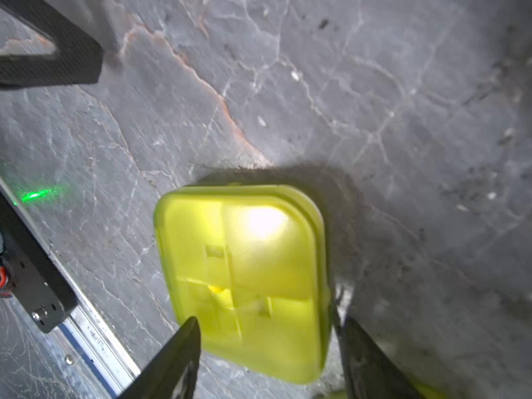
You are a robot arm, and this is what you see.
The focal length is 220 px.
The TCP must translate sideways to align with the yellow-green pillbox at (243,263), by 1.2cm to the left.
